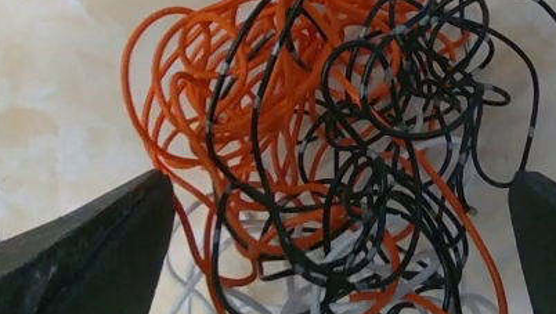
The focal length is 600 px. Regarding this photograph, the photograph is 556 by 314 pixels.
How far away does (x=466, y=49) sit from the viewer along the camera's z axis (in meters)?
0.173

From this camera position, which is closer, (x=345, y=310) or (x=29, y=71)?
(x=345, y=310)

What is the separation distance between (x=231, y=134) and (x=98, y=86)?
0.076 m

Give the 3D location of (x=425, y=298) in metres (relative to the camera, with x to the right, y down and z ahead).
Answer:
(0.044, 0.042, 0.178)

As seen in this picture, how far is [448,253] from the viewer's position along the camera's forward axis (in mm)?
167

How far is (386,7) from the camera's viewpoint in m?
0.159

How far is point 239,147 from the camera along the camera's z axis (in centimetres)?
16.2

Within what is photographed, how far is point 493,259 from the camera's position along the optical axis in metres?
0.167

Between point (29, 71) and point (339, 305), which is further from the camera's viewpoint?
point (29, 71)

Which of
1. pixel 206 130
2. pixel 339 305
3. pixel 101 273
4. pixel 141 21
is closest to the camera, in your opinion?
pixel 101 273

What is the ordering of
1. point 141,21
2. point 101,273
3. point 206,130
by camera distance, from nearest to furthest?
1. point 101,273
2. point 206,130
3. point 141,21

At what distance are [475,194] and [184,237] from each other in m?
0.096

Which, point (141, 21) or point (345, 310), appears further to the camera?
point (141, 21)

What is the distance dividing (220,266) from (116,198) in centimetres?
8.3

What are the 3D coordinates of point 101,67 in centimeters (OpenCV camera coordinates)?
(-5.9, -3.1, 21.0)

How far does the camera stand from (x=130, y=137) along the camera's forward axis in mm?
209

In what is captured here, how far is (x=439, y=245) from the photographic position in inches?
6.46

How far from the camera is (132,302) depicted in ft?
0.421

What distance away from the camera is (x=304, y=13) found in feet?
0.493

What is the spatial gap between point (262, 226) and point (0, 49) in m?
0.114

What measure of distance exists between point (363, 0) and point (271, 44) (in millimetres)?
30

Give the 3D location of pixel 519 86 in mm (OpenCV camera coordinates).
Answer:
(75, -22, 176)
